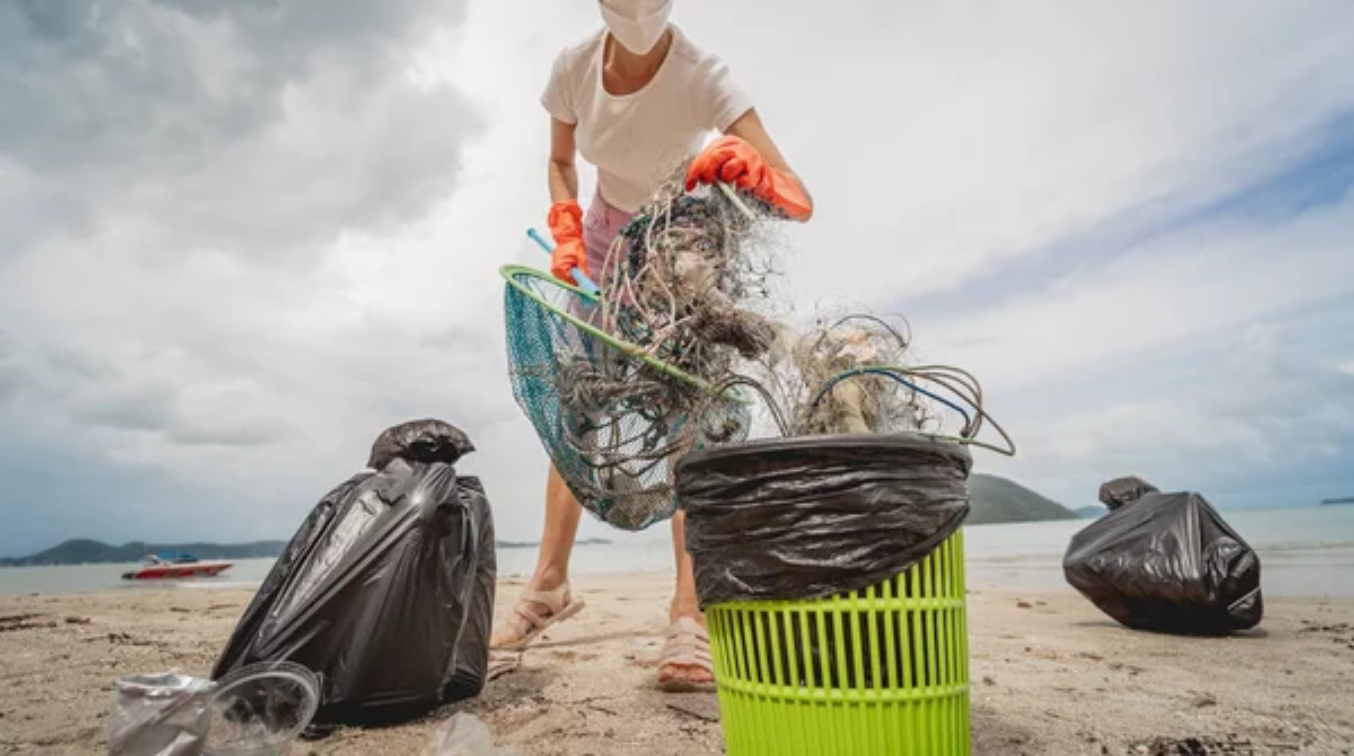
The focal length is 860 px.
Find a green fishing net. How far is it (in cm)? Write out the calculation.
Location: (608, 402)
Opposite edges: (502, 269), (675, 511)
Apparent span = sqrt((675 - 502)^2 + (511 - 269)^2) = 297 px
True span ≈ 50.5 cm
Depth = focal length * true span / apparent span = 860 * 50.5 / 297 = 146.2 cm
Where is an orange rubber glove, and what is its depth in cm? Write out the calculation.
Location: (748, 174)
Opposite edges: (700, 154), (811, 204)
Apparent span = sqrt((811 - 700)^2 + (204 - 154)^2) = 122 px
True span ≈ 19.8 cm
Depth = focal length * true span / apparent span = 860 * 19.8 / 122 = 139.6 cm
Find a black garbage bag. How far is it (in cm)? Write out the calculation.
Location: (384, 587)
Opposite edges: (314, 723), (466, 438)
Apparent span = sqrt((466 - 314)^2 + (723 - 438)^2) = 323 px
True span ≈ 51.6 cm
Depth = focal length * true span / apparent span = 860 * 51.6 / 323 = 137.4 cm
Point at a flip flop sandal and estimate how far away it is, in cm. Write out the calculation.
Location: (538, 619)
Opposite edges: (493, 648), (567, 590)
Apparent span = sqrt((567 - 493)^2 + (648 - 590)^2) = 94 px
True span ≈ 22.2 cm
Depth = focal length * true span / apparent span = 860 * 22.2 / 94 = 203.1 cm
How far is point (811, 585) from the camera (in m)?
1.012
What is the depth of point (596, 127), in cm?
195.4
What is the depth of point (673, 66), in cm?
184.9
